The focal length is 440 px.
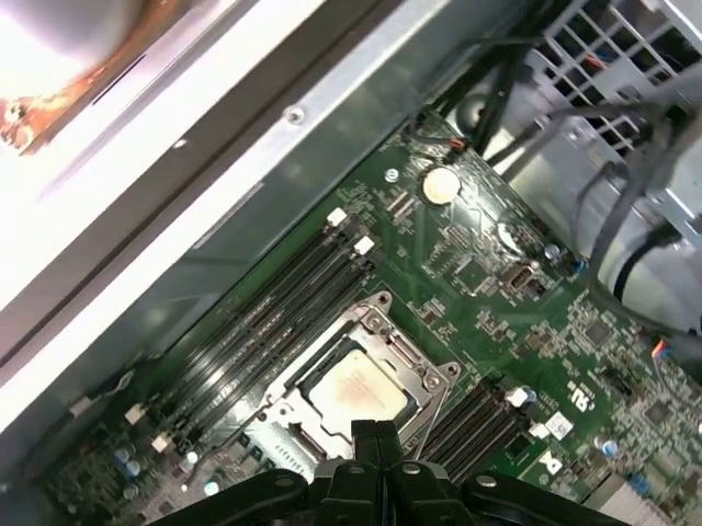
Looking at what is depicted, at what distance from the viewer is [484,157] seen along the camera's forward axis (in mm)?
261

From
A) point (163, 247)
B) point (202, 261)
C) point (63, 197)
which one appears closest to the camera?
point (163, 247)

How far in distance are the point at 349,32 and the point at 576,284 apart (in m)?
0.21

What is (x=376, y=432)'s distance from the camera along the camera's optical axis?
0.481ft

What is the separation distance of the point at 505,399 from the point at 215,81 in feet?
0.82

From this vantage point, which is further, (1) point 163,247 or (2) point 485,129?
(2) point 485,129

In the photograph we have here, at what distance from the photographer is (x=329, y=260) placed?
0.788 ft

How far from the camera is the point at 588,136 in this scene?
258 millimetres

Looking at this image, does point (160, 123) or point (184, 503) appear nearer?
point (184, 503)

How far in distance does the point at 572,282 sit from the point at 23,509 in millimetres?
296

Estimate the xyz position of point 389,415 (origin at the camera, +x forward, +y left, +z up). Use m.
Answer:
(0.236, -0.022, -0.081)

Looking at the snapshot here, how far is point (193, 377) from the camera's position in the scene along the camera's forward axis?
0.785 feet

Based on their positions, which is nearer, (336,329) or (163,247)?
(163,247)

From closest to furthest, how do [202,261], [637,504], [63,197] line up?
[202,261]
[637,504]
[63,197]

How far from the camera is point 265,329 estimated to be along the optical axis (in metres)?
0.24

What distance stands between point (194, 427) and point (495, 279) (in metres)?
0.19

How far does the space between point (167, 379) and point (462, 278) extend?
17.3cm

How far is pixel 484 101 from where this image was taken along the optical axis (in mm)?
261

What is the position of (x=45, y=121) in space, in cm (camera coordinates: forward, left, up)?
(25.6, 18.0, 8.7)

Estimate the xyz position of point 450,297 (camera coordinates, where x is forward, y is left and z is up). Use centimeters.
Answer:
(24.5, -5.7, -1.7)

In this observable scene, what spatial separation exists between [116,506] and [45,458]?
0.05 m

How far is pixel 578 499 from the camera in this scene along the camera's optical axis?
0.808 ft

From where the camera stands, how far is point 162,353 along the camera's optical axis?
236mm
